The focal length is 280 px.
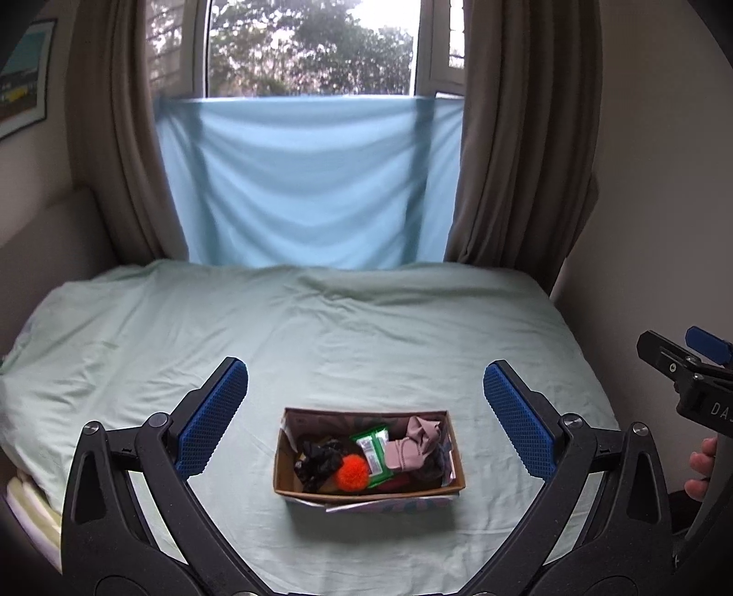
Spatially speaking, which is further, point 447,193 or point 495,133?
point 447,193

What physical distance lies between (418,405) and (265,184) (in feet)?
3.14

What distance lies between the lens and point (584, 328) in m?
0.85

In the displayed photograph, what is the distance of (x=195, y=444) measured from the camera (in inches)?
2.66

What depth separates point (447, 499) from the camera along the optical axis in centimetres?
35.0

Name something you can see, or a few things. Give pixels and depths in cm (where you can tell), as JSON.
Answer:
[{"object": "pale green sheet", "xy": [321, 330], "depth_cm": 77.3}, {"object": "blue cloth", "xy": [312, 184], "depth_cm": 104.8}, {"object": "green packet", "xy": [377, 452], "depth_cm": 43.6}, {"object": "small cardboard box", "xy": [370, 494]}, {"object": "orange pom-pom", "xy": [352, 472], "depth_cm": 40.5}, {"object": "pink cloth", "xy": [415, 445], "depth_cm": 42.4}]

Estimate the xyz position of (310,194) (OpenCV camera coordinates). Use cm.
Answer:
(-22.2, -34.7, 107.0)

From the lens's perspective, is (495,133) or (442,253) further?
(442,253)

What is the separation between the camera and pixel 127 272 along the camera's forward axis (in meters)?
0.85

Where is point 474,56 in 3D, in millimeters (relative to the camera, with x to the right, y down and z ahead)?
(333, -692, 610)

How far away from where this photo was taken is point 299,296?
2.877 feet

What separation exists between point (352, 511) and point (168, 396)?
1.691ft

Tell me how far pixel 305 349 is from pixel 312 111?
819 millimetres

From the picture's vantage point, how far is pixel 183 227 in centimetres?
109.3

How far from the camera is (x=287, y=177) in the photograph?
1026 mm

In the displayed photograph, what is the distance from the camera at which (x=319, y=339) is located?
745 mm

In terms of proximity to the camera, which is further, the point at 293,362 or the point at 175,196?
the point at 175,196

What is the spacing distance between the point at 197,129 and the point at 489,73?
1082 millimetres
